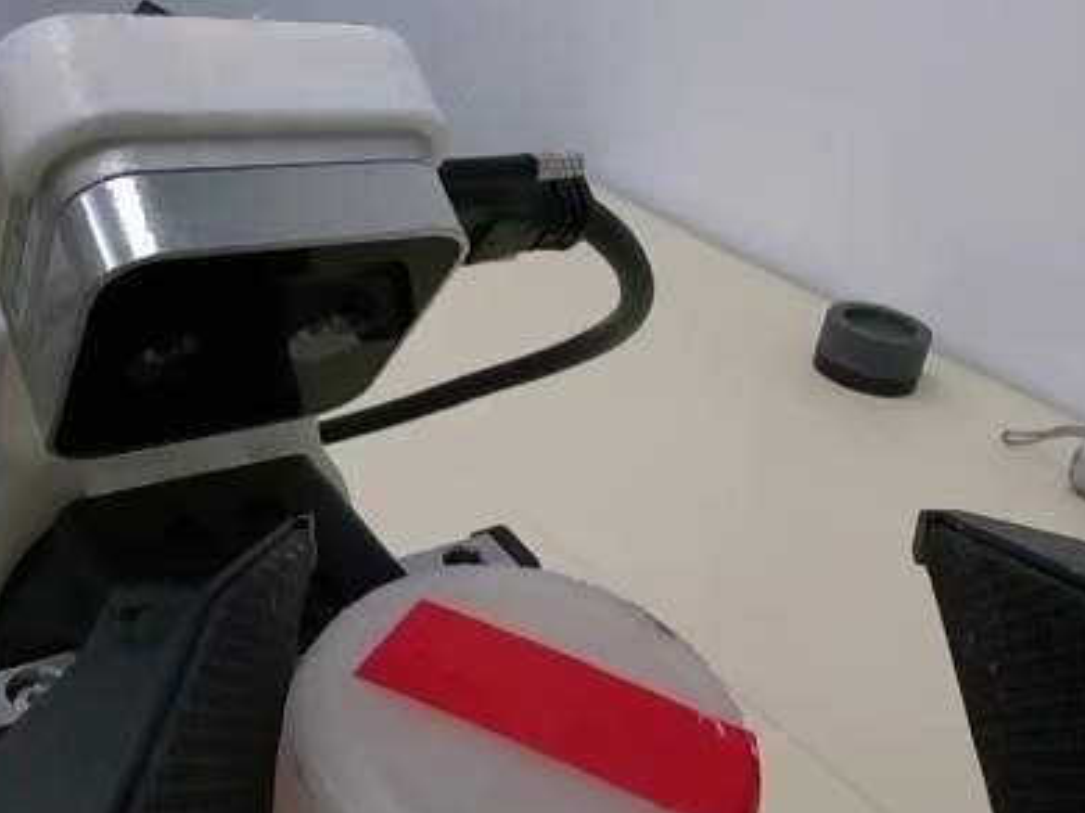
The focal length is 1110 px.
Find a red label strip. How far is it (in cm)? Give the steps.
Pixel: (524, 691)
Opposite edges: (398, 624), (758, 806)
Size in the image = √((758 − 398)² + (806 − 624)²) = 403 px
Actual size ≈ 3.6 cm
Distance = focal length × actual size ÷ size in the image = 1110 × 3.6 ÷ 403 = 9.9 cm
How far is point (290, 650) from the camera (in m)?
0.097
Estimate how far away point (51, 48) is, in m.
0.111
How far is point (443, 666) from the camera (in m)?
0.099
